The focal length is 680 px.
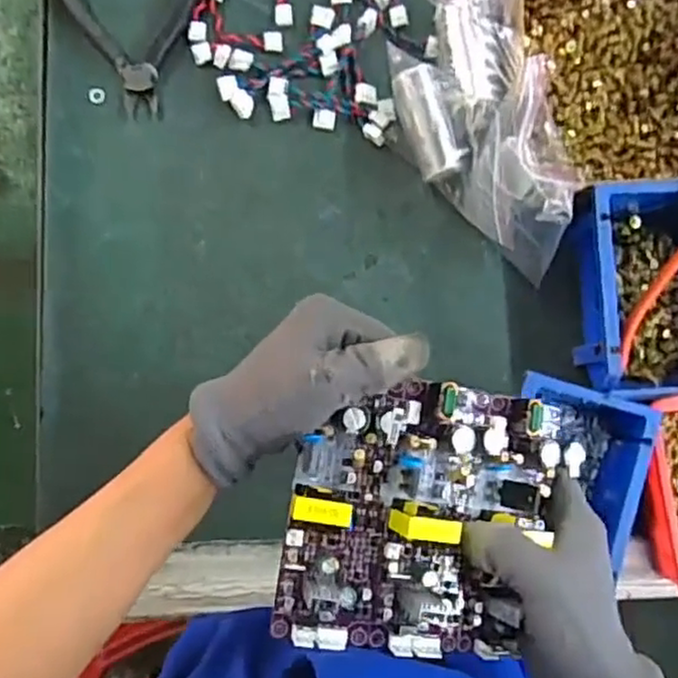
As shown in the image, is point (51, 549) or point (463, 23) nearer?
point (51, 549)

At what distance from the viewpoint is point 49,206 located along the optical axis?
551 mm

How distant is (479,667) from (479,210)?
322mm

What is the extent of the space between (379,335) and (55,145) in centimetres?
34.5

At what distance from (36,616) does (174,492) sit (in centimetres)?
8.8

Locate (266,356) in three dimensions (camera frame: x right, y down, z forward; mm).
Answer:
(-38, 11, 359)

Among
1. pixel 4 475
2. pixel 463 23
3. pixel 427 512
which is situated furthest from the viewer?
pixel 4 475

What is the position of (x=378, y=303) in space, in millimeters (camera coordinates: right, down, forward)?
(33, -27, 553)

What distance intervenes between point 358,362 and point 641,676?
0.211 m

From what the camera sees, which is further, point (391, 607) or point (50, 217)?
point (50, 217)

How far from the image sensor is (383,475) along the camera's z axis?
36.5cm

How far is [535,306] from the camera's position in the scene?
21.88 inches

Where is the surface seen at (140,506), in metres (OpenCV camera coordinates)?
(-0.103, 0.088, 0.354)

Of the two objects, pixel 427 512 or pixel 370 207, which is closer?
pixel 427 512

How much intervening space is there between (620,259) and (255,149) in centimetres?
30.4

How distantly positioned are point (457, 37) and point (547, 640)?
0.425 m

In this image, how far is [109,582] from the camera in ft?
1.161

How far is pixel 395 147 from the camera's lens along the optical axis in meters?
0.568

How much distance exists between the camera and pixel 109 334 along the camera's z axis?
1.799 feet

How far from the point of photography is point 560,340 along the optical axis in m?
0.556

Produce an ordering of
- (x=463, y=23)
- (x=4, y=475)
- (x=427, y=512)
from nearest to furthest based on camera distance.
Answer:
1. (x=427, y=512)
2. (x=463, y=23)
3. (x=4, y=475)

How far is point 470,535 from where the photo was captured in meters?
0.343

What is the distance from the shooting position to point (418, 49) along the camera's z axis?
0.578m
